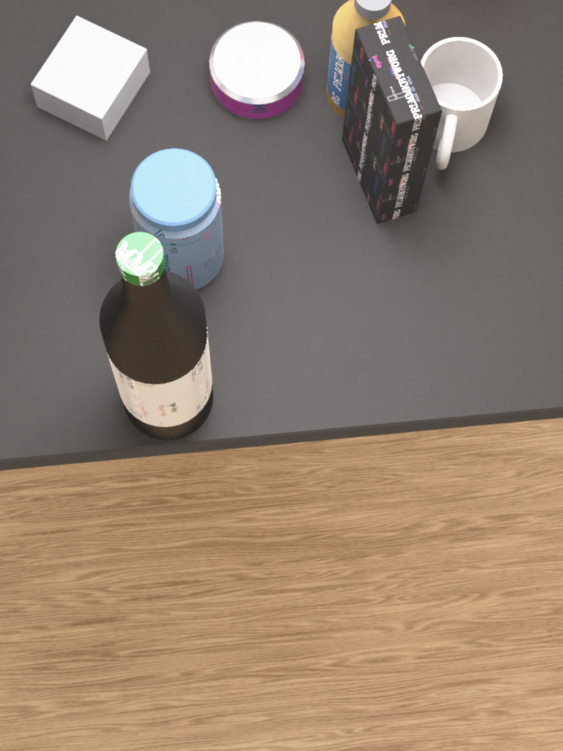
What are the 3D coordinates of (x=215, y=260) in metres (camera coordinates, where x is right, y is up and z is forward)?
(-0.055, 0.097, 1.156)

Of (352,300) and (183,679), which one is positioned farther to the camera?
(183,679)

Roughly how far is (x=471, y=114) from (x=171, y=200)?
284 mm

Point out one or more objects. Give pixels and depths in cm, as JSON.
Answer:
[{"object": "can", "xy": [256, 70], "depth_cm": 121.5}, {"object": "mug", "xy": [462, 85], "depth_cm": 124.9}]

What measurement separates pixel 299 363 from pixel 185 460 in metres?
0.870

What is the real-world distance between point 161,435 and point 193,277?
0.447ft

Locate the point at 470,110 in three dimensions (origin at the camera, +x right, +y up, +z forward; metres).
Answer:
(0.160, 0.225, 1.162)

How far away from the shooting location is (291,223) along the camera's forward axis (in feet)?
3.960

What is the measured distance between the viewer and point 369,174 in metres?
1.175

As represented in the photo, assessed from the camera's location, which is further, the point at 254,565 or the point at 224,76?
the point at 254,565

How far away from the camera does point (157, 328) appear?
0.937 metres

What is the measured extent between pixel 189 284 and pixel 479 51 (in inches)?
15.10

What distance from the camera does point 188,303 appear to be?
3.134 ft

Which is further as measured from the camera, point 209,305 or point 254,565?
point 254,565

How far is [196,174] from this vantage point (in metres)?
1.069

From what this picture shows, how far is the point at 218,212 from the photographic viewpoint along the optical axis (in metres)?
1.084

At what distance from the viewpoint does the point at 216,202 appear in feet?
3.545

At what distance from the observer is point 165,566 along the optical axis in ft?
6.431
